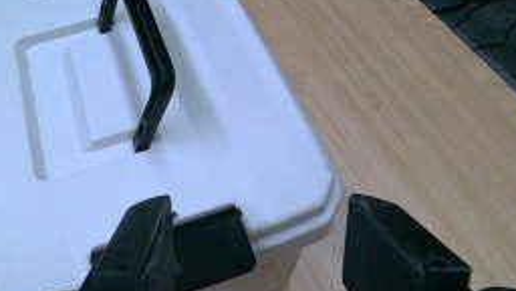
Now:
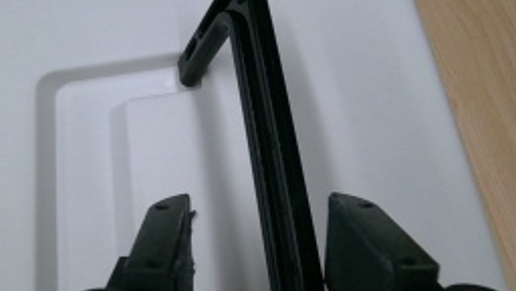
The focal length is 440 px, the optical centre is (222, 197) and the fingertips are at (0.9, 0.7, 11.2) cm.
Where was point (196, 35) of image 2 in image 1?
out of view
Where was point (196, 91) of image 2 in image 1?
[110, 34]
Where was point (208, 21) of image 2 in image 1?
out of view
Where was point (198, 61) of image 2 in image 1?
[107, 15]
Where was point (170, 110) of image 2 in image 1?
[96, 45]
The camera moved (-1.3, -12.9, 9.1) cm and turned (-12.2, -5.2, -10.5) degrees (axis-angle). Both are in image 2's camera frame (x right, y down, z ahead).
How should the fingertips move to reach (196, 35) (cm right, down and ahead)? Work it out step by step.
Match in image 1: out of view, so can't triangulate
Depth by eye ~ 14.5 cm
Right of the camera = (x - centre x) * depth / focal length = (196 - 222) * 14.5 / 440 = -0.9 cm
Down from the camera = (y - centre y) * depth / focal length = (35 - 197) * 14.5 / 440 = -5.3 cm
Offset = (right, down, depth) - fingertips = (-0.9, -5.3, 14.5) - (0.9, 0.7, 11.2) = (-1.8, -6.0, 3.3) cm
Between the fingers? no
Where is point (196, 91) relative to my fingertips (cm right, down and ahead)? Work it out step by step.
Match in image 1: (110, 34)
Lens distortion: small
Corrected for the turn = (110, 34) rotated by (12.2, 5.2, 10.5) degrees = (185, -96)
Parallax in y = -96 - 91 = -187 px
Pixels from centre = -96 - 197 = -293 px
Depth = (focal length * move down - pixels from centre * move ahead) / parallax = (440 * (-12.9) - (-293) * 9.1) / (-187) = (-5676 - (-2666.3)) / (-187) = -3009.7 / (-187) = 16.1 cm
Right of the camera = (x - centre x) * depth / focal length = (196 - 222) * 16.1 / 440 = -1.0 cm
Down from the camera = (y - centre y) * depth / focal length = (91 - 197) * 16.1 / 440 = -3.9 cm
Offset = (right, down, depth) - fingertips = (-1.0, -3.9, 16.1) - (0.9, 0.7, 11.2) = (-1.9, -4.6, 4.9) cm
Between the fingers? no
